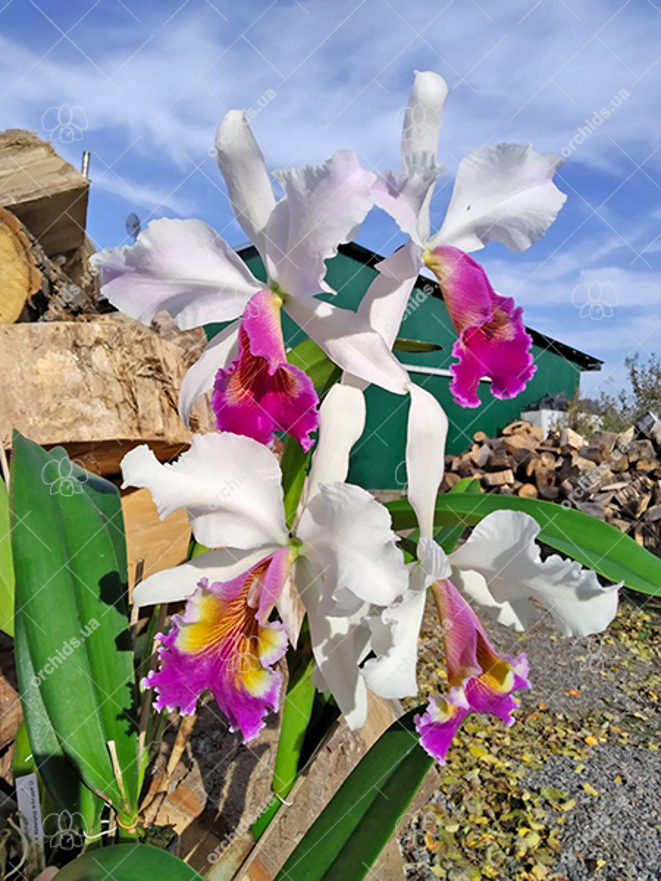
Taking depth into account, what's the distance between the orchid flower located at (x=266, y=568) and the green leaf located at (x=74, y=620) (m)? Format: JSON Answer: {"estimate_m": 0.135}
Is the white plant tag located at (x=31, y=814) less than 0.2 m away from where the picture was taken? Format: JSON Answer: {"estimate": false}
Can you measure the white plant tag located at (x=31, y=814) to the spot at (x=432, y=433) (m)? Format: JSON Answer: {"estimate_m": 0.308}
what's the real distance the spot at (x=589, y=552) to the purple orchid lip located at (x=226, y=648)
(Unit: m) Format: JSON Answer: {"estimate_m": 0.177}
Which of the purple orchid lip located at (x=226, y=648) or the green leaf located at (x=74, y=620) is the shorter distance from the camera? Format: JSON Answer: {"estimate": "purple orchid lip"}
